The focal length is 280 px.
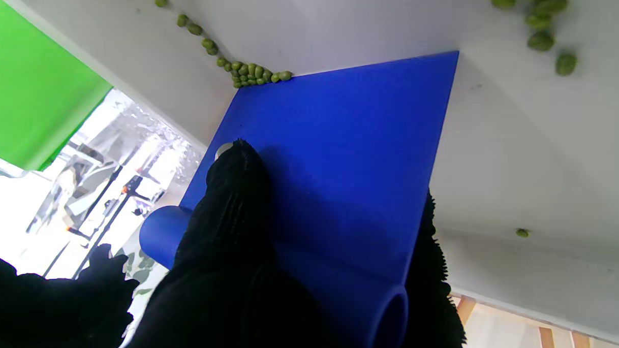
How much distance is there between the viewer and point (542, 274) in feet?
0.590

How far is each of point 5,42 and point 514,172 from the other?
9.28 inches

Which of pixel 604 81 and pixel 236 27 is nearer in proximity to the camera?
pixel 604 81

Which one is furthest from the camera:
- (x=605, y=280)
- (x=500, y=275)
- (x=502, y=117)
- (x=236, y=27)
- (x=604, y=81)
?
(x=500, y=275)

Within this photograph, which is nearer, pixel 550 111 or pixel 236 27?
pixel 550 111

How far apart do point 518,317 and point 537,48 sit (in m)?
0.405

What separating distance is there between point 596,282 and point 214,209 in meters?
0.218

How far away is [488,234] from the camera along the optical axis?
0.194 metres

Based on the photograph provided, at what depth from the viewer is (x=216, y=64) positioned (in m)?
0.158

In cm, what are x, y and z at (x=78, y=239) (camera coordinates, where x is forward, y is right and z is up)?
(112.5, -98.2, -27.9)

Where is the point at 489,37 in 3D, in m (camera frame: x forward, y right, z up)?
(0.089, 0.056, 0.042)

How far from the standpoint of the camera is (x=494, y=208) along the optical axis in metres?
0.165

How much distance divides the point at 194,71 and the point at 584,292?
0.260 metres

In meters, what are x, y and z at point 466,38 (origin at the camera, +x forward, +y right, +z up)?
(0.092, 0.051, 0.044)

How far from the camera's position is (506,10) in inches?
3.20

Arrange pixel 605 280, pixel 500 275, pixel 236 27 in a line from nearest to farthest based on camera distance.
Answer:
pixel 236 27 < pixel 605 280 < pixel 500 275

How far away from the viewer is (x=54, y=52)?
0.405 feet

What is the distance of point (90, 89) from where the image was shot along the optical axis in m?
0.140

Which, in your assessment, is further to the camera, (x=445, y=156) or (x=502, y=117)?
(x=445, y=156)

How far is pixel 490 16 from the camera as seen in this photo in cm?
8.3

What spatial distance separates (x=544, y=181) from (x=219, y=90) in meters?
0.174

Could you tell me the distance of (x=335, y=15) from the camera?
105mm
